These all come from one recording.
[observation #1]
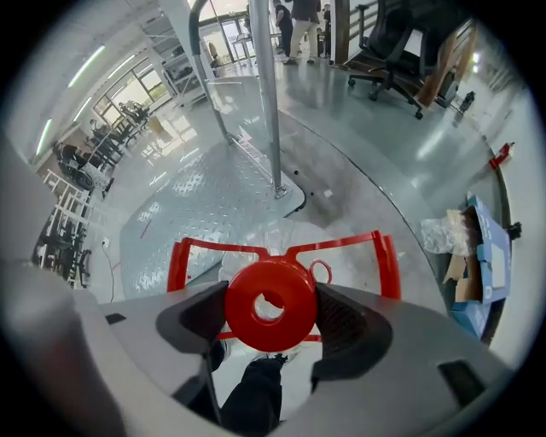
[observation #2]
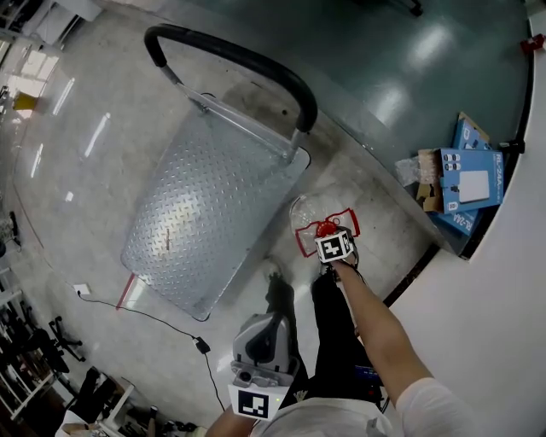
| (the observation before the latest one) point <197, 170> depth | 0.628 meters |
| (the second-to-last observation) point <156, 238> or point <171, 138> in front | point <156, 238> |
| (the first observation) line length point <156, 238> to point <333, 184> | 0.870 meters |
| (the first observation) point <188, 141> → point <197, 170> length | 0.938 meters |
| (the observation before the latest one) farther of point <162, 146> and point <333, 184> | point <162, 146> |
